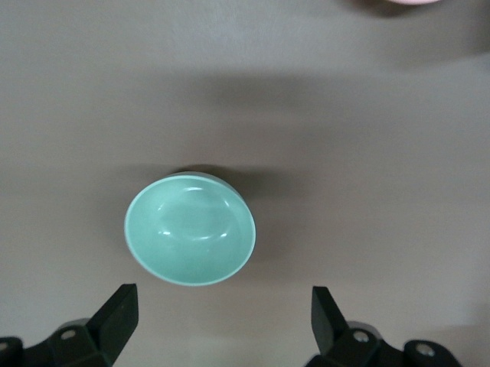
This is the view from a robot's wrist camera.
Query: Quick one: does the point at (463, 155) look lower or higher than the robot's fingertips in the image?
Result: The point at (463, 155) is higher in the image.
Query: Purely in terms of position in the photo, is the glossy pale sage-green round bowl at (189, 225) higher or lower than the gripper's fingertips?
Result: In the photo, the glossy pale sage-green round bowl at (189, 225) appears higher than the gripper's fingertips.
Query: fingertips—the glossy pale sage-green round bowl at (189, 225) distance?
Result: About 7.8 inches straight-line.
